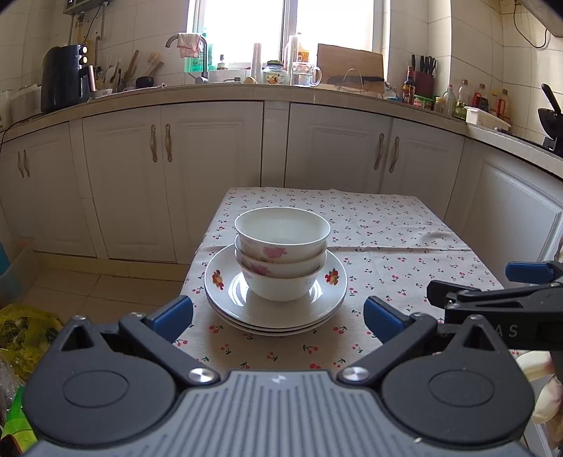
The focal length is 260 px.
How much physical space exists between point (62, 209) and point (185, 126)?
2.459 ft

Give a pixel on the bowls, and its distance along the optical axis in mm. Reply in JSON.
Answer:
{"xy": [282, 253], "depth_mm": 255}

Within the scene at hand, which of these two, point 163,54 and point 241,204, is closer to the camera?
point 241,204

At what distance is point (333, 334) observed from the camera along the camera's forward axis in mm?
292

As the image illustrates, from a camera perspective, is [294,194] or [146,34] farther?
[146,34]

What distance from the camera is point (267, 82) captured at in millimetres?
1081

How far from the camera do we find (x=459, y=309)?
0.337ft

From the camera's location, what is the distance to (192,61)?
1.06 metres

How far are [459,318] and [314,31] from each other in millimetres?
1535

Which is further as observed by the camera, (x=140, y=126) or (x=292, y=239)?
(x=140, y=126)

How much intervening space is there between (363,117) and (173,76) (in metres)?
0.97

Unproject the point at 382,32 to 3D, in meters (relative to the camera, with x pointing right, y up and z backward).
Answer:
(0.591, 1.156, -1.065)

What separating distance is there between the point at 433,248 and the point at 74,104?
4.373 feet

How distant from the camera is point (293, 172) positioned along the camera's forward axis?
91.5cm

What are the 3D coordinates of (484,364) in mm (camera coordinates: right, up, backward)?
(54, -34, -47)

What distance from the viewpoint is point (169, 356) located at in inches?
2.52

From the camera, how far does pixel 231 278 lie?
34.5 cm

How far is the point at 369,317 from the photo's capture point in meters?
0.13
